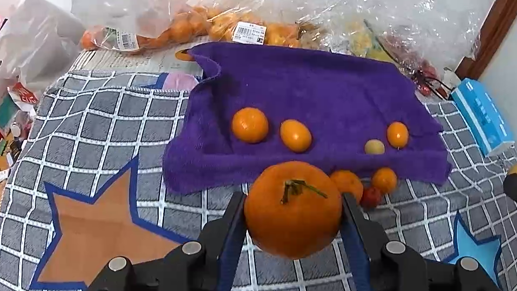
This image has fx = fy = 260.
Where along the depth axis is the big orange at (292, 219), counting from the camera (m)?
roughly 0.094m

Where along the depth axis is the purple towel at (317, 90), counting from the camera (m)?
roughly 0.387m

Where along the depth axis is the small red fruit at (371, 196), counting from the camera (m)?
roughly 0.270m

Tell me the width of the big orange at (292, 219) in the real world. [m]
roughly 0.040m

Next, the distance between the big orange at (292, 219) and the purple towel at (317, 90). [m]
roughly 0.312m

